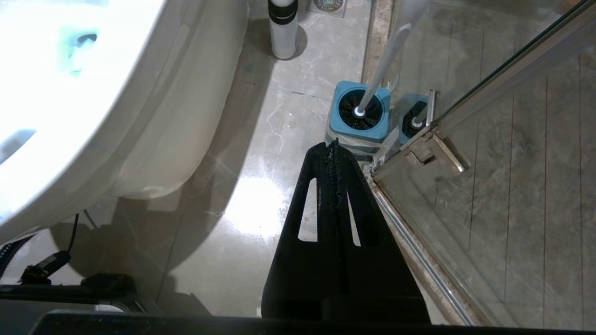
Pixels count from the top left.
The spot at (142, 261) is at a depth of 24.4 inches.
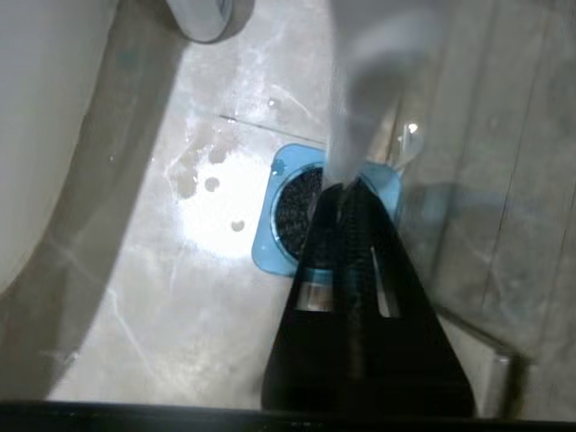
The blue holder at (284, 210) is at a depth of 11.6 inches.
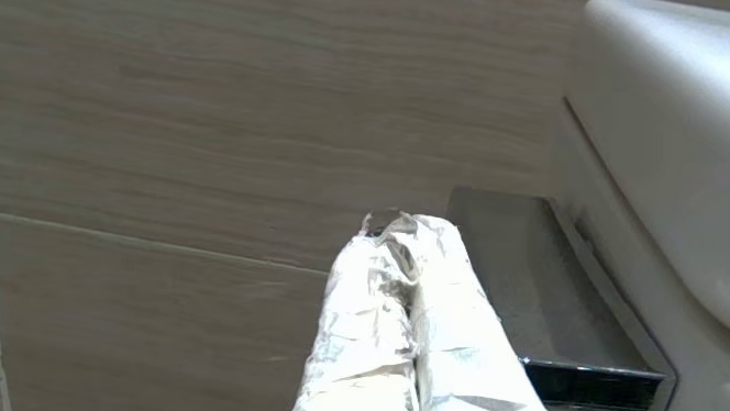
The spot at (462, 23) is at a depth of 16.8 inches.
